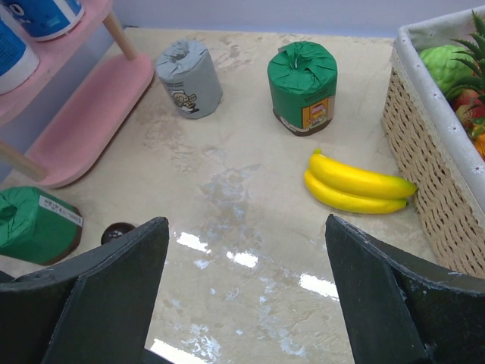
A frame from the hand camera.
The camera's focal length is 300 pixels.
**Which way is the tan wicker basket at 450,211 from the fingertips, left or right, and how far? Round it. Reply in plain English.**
Measured left/right from the fingertips, the tan wicker basket at 450,211 sits 23 cm to the right.

